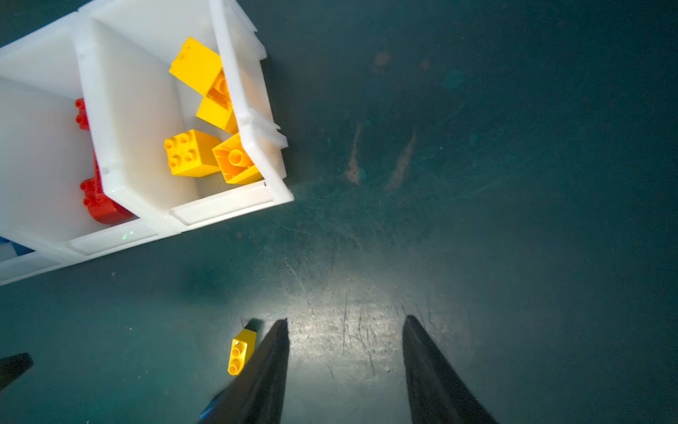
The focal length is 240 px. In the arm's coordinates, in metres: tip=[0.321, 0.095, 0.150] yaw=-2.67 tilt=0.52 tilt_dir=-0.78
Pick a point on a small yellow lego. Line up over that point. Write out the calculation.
Small yellow lego: at (243, 342)
Spot straight below the gripper: (362, 257)
Error right in the picture ≈ -0.116 m
Error up in the picture ≈ -0.077 m
Picture right, in the arm's axes = (cos(yaw), sin(yaw)) = (cos(-2.67), sin(-2.67)) = (-0.891, -0.454)
Picture up, in the arm's axes = (-sin(yaw), cos(yaw)) = (0.454, -0.891)
Move = error right × picture right + error up × picture up = -0.116 × (-0.891, -0.454) + (-0.077) × (0.454, -0.891) = (0.068, 0.121) m
New position = tip + move = (0.321, 0.095) + (0.068, 0.121) = (0.389, 0.216) m
Length of the move = √(0.068² + 0.121²) = 0.139 m
Lined up before moving (within 0.02 m)? 0.139 ≥ 0.02, so no
